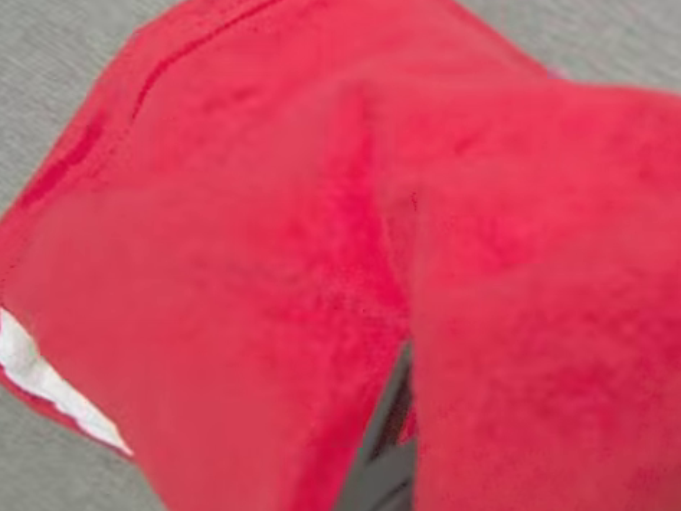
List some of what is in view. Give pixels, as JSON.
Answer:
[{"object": "garment", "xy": [542, 278]}]

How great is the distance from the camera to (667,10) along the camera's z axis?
0.233 metres

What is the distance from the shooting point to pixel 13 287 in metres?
0.233

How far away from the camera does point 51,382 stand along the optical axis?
0.755 ft

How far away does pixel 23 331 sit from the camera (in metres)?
0.232

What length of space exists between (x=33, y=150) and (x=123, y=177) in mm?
45

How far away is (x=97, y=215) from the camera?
0.729 ft

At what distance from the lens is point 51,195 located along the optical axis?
241 millimetres

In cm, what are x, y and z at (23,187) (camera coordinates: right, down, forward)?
(-10.0, -2.1, 24.3)

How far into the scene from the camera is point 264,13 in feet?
0.775

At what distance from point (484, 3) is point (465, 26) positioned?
0.018m

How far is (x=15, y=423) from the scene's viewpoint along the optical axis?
24.0 centimetres

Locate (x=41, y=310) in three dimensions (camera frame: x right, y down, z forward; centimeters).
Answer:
(-8.7, 1.6, 22.2)
